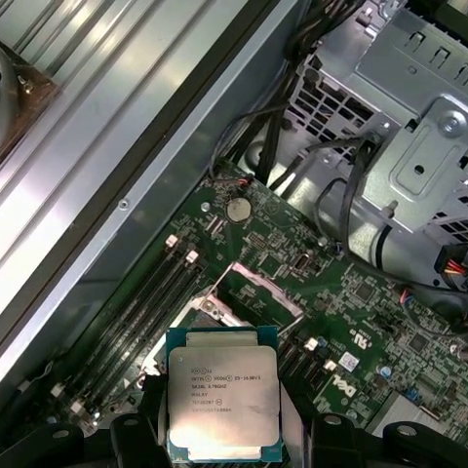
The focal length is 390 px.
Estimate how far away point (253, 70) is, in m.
0.249
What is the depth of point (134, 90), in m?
0.345
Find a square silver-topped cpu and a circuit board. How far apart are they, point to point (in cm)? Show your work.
Square silver-topped cpu: pixel (223, 387), depth ≈ 14.4 cm
Circuit board: pixel (353, 346), depth ≈ 31.1 cm
Offset in the image plane ≈ 11.9 cm
Depth offset = 31.1 − 14.4 = 16.7 cm
Distance = √(offset in the image plane² + depth offset²) = √(11.9² + 16.7²) = 20.5 cm
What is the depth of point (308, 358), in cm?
30.4
